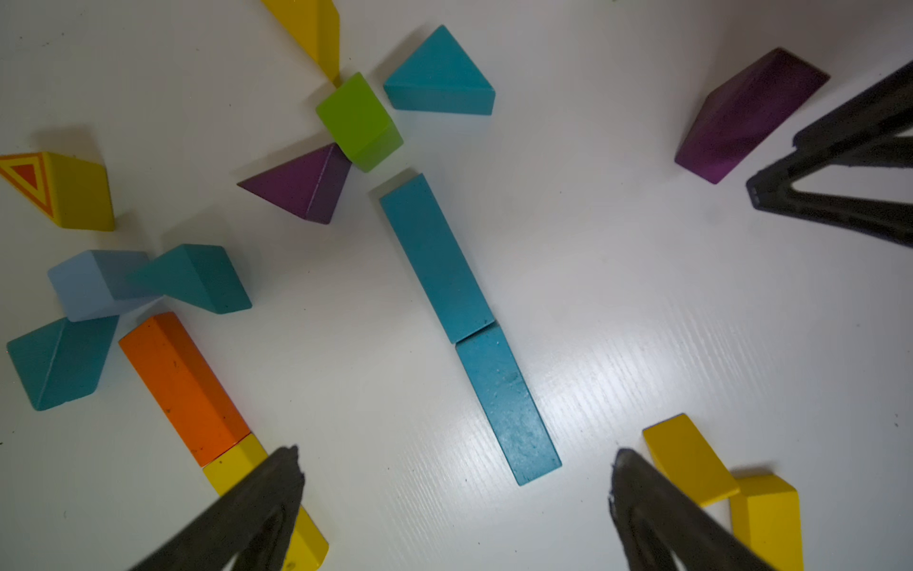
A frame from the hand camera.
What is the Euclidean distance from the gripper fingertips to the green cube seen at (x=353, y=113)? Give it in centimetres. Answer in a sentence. The Euclidean distance from the gripper fingertips to the green cube seen at (x=353, y=113) is 15.7 cm.
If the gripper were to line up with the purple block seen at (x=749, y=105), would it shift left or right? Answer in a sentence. To bring the tool in line with the purple block seen at (x=749, y=105), nudge it right.
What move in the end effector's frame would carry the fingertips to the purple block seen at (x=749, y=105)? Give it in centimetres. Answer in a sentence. Go 13.7 cm to the right, 9.1 cm up and 10.5 cm forward.
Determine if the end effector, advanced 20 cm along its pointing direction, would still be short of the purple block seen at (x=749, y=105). Nope.
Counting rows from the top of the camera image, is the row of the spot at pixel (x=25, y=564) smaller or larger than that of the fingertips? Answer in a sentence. The row number is larger for the spot at pixel (x=25, y=564).
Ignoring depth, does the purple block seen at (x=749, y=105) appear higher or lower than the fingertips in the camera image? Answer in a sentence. In the camera image, the purple block seen at (x=749, y=105) appears higher than the fingertips.
